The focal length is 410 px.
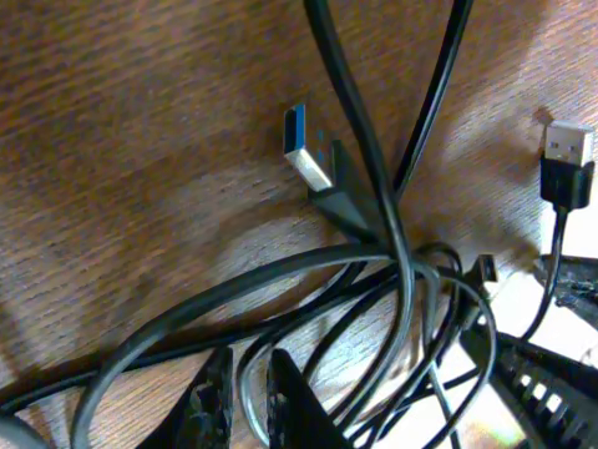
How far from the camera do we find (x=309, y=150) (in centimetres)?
7.6

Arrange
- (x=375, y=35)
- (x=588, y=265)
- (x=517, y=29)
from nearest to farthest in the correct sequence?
(x=375, y=35) < (x=517, y=29) < (x=588, y=265)

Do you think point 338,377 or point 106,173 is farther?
point 338,377

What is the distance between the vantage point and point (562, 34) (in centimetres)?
11.9

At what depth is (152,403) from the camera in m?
0.101

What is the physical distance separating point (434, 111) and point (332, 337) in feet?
0.232

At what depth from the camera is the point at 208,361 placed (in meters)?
0.082

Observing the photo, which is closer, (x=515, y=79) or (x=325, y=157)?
(x=325, y=157)

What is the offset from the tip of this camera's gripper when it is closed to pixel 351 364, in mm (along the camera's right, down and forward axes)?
(29, 16, 51)

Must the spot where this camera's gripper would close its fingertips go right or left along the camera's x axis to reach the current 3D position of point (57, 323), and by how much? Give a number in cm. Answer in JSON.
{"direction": "left", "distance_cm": 3.7}

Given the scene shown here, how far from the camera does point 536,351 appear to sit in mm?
140

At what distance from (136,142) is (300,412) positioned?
0.172 ft

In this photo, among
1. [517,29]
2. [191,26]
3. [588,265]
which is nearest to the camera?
[191,26]

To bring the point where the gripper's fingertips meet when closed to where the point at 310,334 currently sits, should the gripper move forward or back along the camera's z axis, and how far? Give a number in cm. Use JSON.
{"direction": "forward", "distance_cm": 2.7}

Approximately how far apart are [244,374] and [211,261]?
41 millimetres

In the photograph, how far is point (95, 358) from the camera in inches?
3.30

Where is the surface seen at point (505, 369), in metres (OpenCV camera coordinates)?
(0.074, 0.052, 0.153)

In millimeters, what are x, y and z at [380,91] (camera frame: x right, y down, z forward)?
(18, -30, 92)

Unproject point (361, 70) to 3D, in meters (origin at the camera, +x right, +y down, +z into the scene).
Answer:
(0.013, -0.032, 0.086)

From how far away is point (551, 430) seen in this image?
0.144m

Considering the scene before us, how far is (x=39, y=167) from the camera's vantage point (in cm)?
6.0

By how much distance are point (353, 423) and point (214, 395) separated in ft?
0.358

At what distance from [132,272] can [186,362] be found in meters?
0.033

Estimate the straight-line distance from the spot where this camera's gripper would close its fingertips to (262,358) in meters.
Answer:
0.018

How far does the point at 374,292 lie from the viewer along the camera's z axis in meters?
0.122

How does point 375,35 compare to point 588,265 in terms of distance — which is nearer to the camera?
point 375,35

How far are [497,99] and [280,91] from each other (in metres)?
0.071
